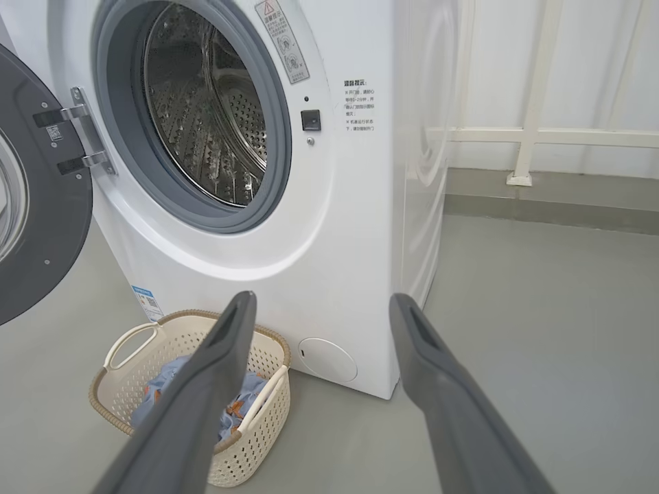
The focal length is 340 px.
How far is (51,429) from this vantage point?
55.7cm

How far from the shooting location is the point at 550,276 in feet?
2.612

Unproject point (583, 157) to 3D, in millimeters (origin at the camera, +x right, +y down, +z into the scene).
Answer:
(778, -275, 1057)

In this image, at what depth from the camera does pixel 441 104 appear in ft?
1.693

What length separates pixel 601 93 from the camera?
92.2 centimetres

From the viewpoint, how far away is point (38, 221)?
469 mm

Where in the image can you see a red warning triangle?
[270,8]

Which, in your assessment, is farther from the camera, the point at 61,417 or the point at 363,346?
the point at 61,417

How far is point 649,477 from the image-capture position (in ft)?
1.407

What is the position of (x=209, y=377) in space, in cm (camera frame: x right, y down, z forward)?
(-2.6, 2.8, 7.2)

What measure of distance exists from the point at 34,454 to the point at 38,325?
0.414m

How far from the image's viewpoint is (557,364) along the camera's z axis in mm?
594

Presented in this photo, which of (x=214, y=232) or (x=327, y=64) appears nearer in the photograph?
(x=327, y=64)

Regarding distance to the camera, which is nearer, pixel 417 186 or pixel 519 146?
pixel 417 186

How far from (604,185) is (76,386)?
143.8 cm

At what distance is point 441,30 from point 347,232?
287 millimetres

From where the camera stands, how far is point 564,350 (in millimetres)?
615

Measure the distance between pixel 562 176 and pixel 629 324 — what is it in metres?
0.590
